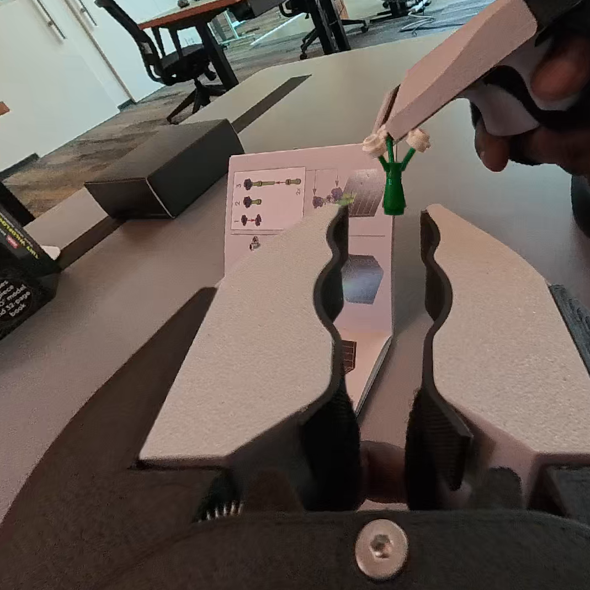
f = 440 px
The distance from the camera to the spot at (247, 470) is 2.7 inches.
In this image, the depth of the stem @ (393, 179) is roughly 5.2 inches.
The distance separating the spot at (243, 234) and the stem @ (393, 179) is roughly 6.4 inches.
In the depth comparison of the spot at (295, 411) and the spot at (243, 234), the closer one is the spot at (295, 411).
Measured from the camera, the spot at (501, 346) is 3.0 inches away.
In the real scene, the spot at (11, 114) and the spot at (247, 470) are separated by 200.6 inches, point to point.
